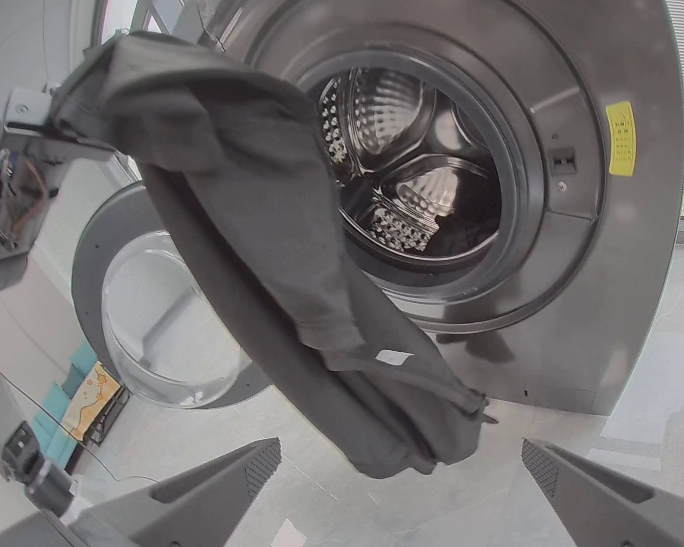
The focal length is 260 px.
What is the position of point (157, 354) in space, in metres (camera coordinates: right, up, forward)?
(-0.351, -0.137, 0.432)

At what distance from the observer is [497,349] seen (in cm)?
32.8

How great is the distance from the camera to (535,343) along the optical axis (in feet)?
0.897

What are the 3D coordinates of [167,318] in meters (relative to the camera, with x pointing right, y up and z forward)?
(-0.301, -0.067, 0.412)

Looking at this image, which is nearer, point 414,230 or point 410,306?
point 410,306

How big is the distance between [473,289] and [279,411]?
756 millimetres

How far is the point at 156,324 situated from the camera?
412 mm

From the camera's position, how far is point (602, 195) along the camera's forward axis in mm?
138

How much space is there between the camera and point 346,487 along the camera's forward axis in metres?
0.469

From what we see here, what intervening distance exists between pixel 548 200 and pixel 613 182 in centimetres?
5.7

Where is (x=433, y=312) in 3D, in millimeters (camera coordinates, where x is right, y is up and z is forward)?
(135, -57, 368)

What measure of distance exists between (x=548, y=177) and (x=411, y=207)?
1.468 ft

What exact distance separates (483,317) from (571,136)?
24.3cm

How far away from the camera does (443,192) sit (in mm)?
544

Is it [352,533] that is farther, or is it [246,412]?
[246,412]

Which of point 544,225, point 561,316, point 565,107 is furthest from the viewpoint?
point 561,316

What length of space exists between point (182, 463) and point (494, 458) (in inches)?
45.54

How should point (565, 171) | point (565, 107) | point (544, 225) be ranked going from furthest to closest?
point (544, 225)
point (565, 171)
point (565, 107)

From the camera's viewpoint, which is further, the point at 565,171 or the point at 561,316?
the point at 561,316

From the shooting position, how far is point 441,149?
0.488 m

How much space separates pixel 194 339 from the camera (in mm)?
435

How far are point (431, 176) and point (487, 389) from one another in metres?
0.465

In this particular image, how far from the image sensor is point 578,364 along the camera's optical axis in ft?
0.798
